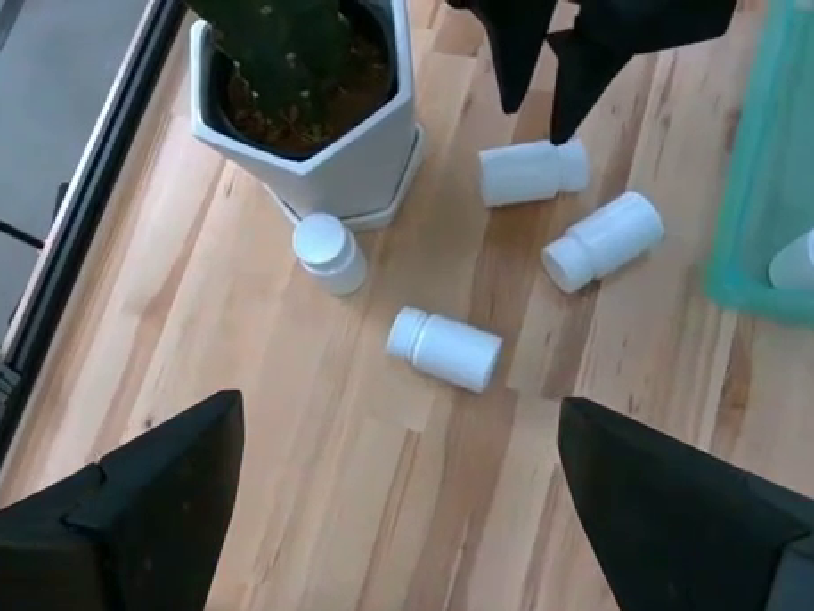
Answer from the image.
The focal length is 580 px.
> If a horizontal line sweeps down the photo from its top edge, which would it touch first, the cactus or the bottle at (447, 348)?
1: the bottle 2: the cactus
2
> Which way could the bottle at (447, 348) slide in the image and risk hitting the cactus, left or right?
1: left 2: right
1
> To get the bottle at (447, 348) sliding away from the cactus, which side of it do I hit, right or left, camera view?
1: right 2: left
2
> Scanning the photo bottom row first and moving up, which gets encountered earlier, the cactus or the bottle at (447, 348)?
1: the cactus 2: the bottle
2
